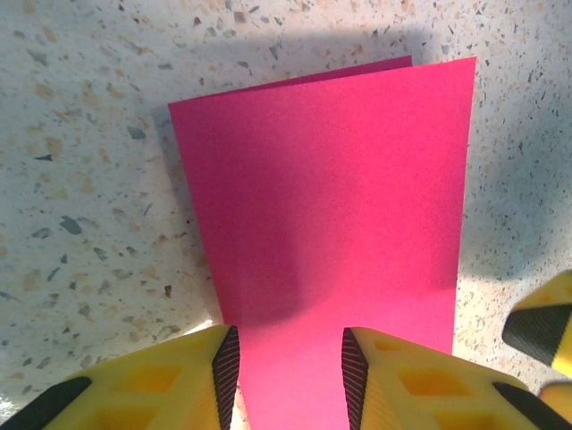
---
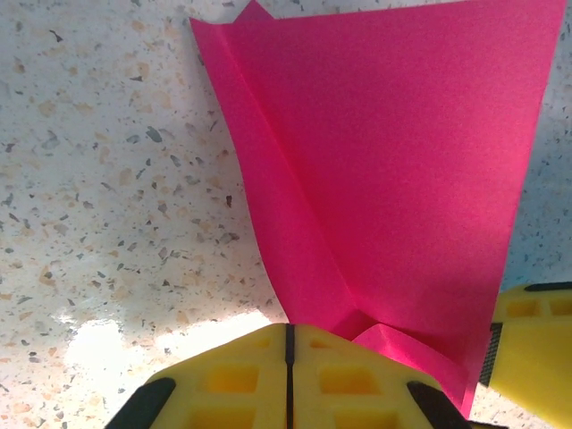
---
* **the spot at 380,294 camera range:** 4.8 inches
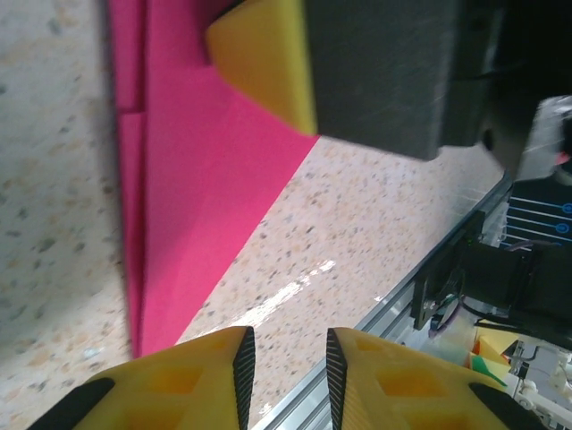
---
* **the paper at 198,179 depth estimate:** 4.6 inches
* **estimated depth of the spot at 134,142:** 3.9 inches
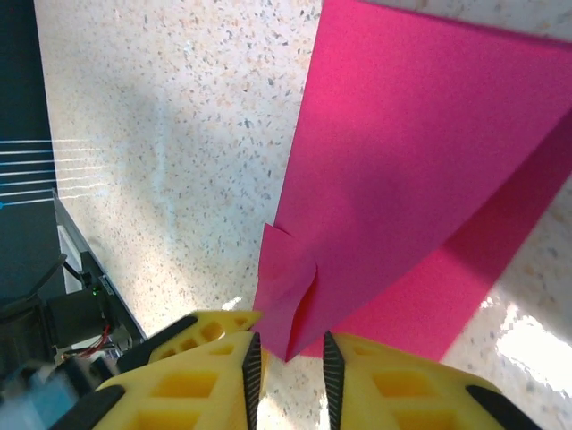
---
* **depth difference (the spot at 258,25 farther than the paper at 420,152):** 1.9 inches
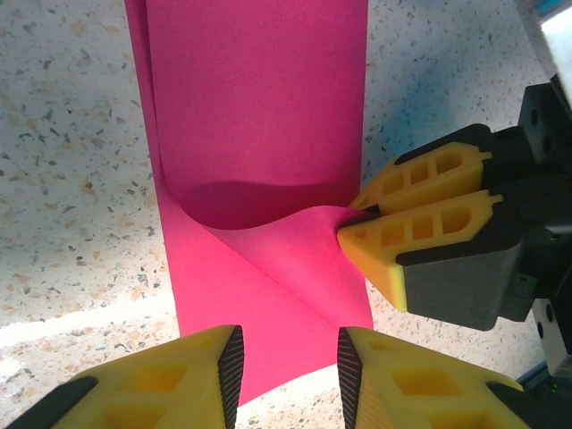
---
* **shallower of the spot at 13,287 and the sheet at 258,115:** The spot at 13,287
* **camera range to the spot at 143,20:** 4.4 inches
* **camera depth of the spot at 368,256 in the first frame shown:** 4.5 inches
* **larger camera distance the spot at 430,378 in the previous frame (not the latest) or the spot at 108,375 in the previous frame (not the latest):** The spot at 108,375 in the previous frame (not the latest)
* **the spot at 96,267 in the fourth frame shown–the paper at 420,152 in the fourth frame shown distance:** 19.1 inches
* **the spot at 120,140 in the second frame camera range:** 3.9 inches
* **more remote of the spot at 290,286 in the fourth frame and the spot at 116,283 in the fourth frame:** The spot at 116,283 in the fourth frame
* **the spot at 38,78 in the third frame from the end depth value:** 3.2 inches
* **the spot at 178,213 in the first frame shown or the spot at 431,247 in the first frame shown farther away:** The spot at 431,247 in the first frame shown
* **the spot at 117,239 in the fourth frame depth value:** 15.3 inches
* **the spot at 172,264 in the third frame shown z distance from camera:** 4.7 inches
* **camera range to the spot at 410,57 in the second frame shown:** 3.5 inches
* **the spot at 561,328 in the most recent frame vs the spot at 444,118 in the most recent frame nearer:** The spot at 561,328 in the most recent frame
